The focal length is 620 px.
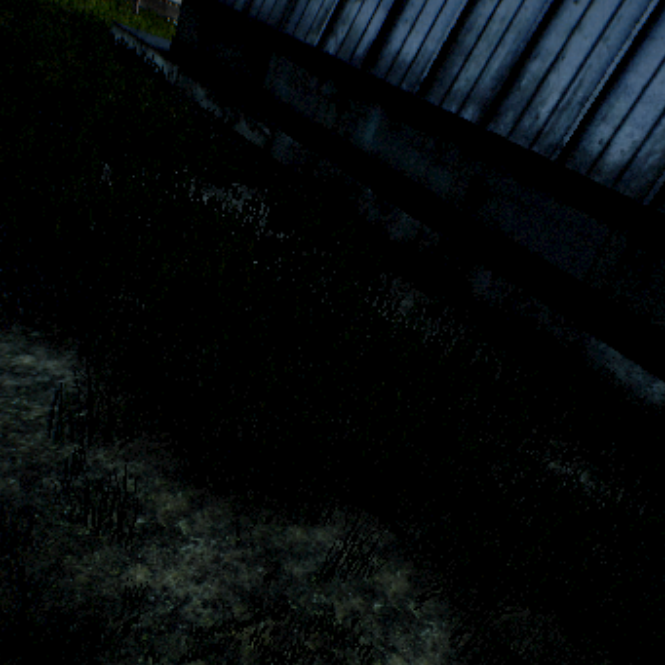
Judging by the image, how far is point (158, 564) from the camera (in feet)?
10.5

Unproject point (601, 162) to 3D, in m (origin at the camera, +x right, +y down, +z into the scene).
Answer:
(3.42, -2.10, 8.01)

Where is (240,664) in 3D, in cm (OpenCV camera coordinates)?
(-43, 157, 282)

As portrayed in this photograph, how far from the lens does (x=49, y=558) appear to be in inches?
119

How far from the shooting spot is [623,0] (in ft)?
27.2

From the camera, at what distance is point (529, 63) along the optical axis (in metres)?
9.05

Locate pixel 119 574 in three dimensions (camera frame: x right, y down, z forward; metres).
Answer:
(-1.06, 1.22, 3.06)

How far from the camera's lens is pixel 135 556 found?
319cm

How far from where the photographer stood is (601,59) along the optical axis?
8315 millimetres

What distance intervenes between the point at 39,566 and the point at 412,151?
8.84 m

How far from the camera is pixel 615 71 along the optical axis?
8.07 meters

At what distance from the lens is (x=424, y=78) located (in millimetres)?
10163

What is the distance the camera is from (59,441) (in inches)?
149
